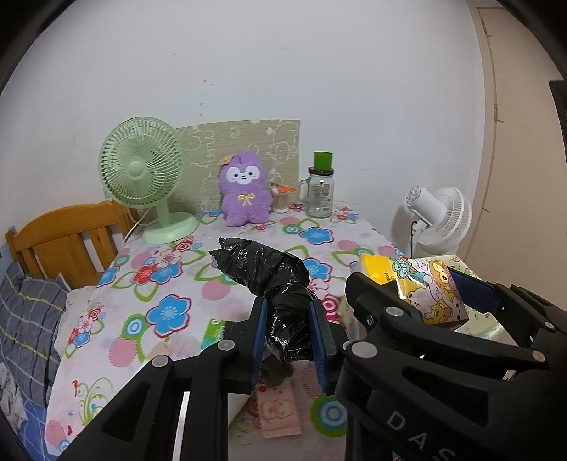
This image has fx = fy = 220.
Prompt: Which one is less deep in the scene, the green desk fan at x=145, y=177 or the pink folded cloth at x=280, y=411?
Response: pink folded cloth

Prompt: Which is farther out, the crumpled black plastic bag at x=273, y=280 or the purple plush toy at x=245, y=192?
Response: purple plush toy

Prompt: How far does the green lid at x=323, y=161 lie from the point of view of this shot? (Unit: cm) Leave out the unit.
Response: 55.3

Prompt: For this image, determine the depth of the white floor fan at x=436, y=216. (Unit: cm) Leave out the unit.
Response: 67.3

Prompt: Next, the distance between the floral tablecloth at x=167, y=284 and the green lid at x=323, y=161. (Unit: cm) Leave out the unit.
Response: 48.4

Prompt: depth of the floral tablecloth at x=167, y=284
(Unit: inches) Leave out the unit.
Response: 14.7

